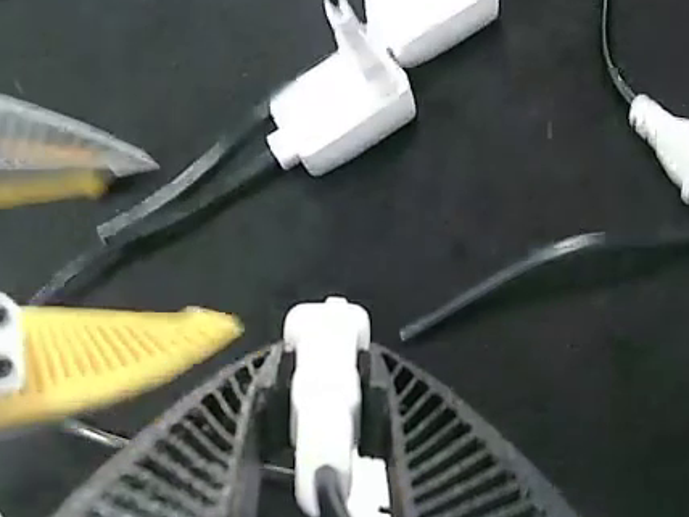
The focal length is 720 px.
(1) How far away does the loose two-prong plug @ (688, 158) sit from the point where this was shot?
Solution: Around 23.5 centimetres.
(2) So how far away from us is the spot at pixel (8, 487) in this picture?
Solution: It's about 26.3 centimetres away.
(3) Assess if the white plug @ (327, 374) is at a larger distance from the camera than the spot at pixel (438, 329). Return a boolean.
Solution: false
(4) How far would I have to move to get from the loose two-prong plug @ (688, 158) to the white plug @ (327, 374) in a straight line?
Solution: Close to 17.2 centimetres.
